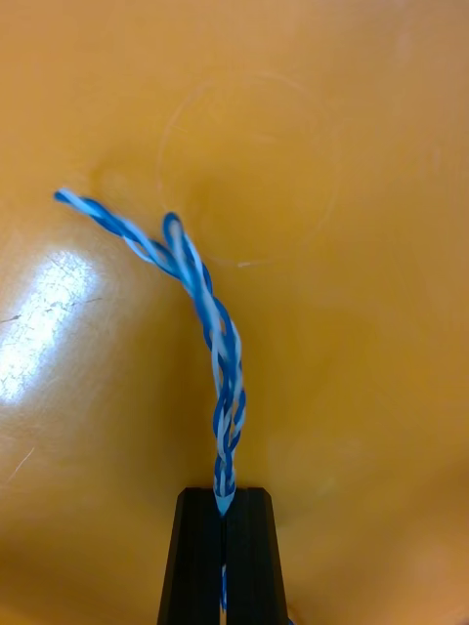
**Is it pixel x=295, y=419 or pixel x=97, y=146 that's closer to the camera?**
pixel x=97, y=146

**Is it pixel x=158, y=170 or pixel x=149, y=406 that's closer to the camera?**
pixel x=158, y=170

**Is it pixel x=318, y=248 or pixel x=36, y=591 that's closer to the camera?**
pixel x=318, y=248

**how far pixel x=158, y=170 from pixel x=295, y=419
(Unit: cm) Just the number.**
6.2

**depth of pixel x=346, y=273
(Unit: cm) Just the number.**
7.6

